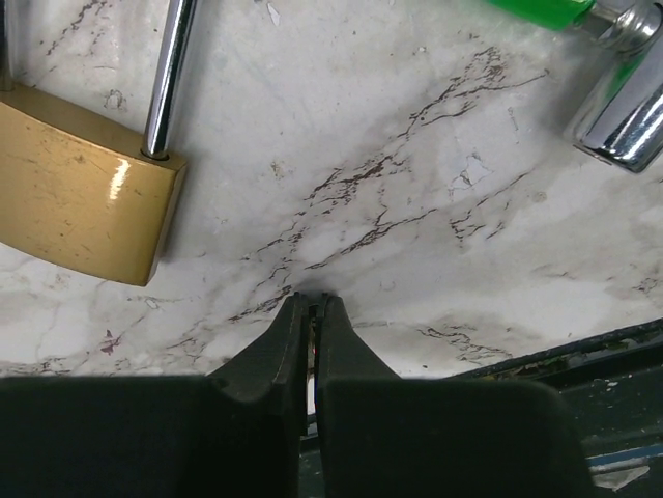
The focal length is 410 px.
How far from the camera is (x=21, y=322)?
16.3 centimetres

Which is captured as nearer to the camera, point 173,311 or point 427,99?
point 427,99

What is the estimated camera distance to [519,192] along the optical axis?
0.408 feet

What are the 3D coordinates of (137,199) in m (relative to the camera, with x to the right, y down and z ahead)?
(-0.055, -0.015, 0.113)

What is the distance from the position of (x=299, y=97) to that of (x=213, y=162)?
1.30 inches

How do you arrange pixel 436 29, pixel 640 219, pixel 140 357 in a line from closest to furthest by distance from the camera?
pixel 436 29 < pixel 640 219 < pixel 140 357

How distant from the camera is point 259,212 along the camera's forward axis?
0.131m

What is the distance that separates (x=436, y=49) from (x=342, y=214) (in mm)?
54

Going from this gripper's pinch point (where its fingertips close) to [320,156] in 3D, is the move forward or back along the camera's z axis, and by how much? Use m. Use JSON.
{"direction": "back", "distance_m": 0.029}

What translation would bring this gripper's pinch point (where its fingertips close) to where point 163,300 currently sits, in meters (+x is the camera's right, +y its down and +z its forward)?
(-0.059, -0.001, 0.005)

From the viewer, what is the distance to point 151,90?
4.36 inches

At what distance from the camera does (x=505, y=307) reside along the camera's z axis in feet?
0.494

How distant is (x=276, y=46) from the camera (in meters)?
0.104

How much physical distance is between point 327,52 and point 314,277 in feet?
0.241

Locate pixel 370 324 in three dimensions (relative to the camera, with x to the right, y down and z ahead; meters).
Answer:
(0.014, 0.027, 0.157)

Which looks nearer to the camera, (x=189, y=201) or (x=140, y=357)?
(x=189, y=201)

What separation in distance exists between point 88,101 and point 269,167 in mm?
53

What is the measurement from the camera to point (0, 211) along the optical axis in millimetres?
115

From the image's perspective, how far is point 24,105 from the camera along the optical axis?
10.2cm

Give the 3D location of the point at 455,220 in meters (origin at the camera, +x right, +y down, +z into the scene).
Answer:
(0.039, -0.011, 0.131)

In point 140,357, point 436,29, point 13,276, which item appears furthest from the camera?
point 140,357

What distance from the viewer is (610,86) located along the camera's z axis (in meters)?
0.093

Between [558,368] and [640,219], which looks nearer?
[640,219]

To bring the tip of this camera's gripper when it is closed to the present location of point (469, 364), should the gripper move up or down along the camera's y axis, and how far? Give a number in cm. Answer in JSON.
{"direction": "down", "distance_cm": 2.7}

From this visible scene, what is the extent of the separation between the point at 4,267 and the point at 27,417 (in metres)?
0.149

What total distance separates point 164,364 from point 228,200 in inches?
3.49

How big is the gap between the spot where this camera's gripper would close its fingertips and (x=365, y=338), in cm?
2.7
